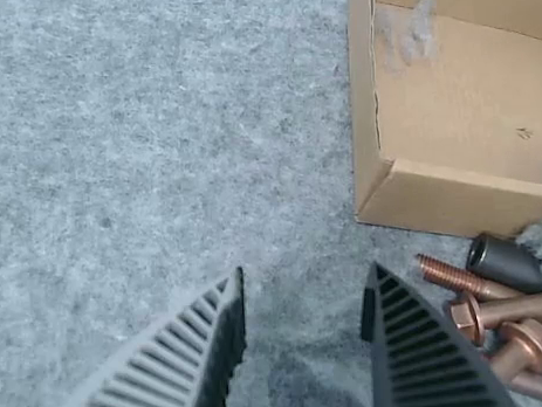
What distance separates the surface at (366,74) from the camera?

23 centimeters.

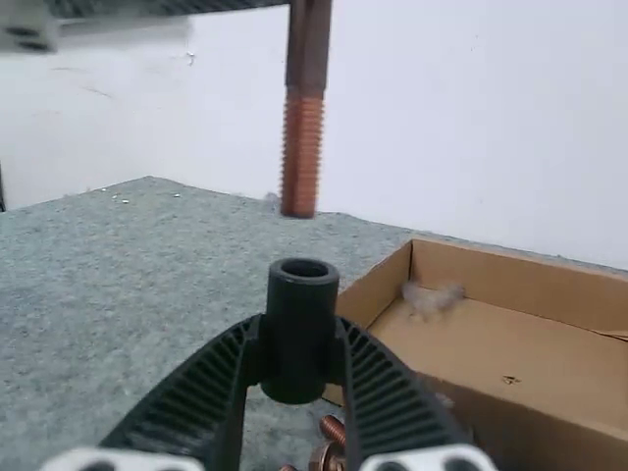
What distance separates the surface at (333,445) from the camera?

20 centimeters.

